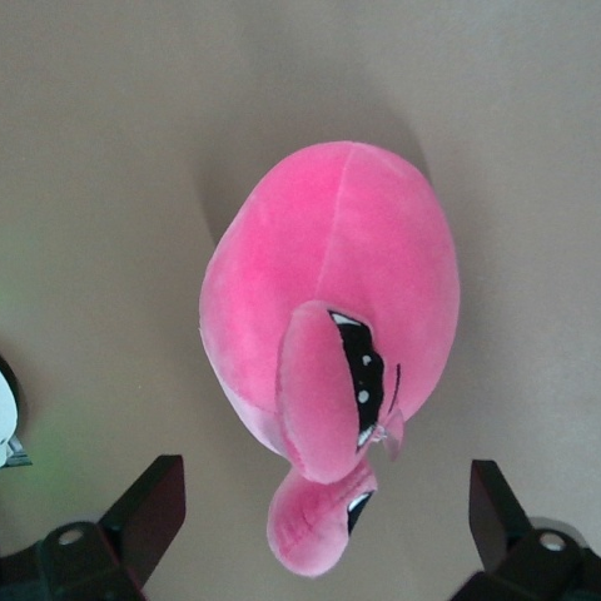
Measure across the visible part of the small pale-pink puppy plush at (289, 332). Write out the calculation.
Physical size ≈ 12.7 cm
Edges: (203, 284), (420, 405)
Size in pixels = √((420 − 203)² + (405 − 284)²) = 248 px
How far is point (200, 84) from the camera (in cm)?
29.2
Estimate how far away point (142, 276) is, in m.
0.36
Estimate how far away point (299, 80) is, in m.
0.28
